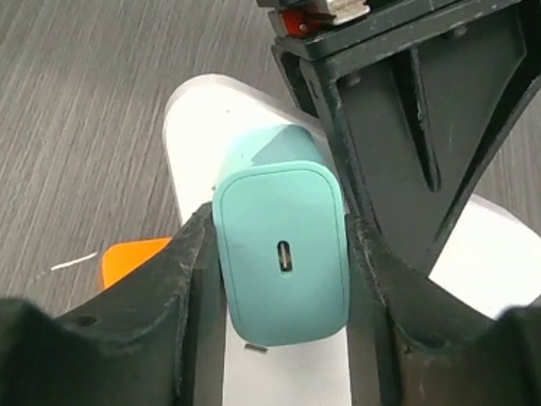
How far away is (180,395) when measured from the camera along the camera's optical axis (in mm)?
79

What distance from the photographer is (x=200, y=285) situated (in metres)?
0.10

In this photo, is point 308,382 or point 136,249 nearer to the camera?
point 308,382

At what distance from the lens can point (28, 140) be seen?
12.80 inches

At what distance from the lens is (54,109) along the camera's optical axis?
1.106ft

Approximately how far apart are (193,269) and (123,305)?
19 mm

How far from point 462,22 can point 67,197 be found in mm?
251

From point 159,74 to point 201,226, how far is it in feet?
0.87

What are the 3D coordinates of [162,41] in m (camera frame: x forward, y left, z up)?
(0.381, 0.073, 0.110)

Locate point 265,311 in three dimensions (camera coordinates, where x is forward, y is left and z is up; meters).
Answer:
(0.132, 0.001, -0.025)

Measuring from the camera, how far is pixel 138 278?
0.10 metres

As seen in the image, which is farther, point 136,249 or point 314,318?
point 136,249

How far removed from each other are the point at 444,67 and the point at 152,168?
231 mm

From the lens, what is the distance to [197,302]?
0.300ft

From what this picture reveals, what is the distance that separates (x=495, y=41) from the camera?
14.5cm

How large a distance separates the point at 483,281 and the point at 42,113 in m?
0.26

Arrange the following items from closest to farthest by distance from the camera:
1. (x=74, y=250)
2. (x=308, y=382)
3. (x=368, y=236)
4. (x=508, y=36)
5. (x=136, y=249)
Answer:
(x=368, y=236) < (x=508, y=36) < (x=308, y=382) < (x=136, y=249) < (x=74, y=250)

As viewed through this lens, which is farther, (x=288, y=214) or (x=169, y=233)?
(x=169, y=233)

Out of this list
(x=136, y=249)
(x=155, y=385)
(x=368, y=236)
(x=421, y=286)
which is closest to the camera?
(x=155, y=385)

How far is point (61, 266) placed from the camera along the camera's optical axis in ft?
1.00

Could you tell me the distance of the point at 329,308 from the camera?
13.2cm

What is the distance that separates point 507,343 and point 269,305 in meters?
0.10

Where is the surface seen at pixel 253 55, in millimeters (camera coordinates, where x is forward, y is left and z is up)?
(402, 12, 106)
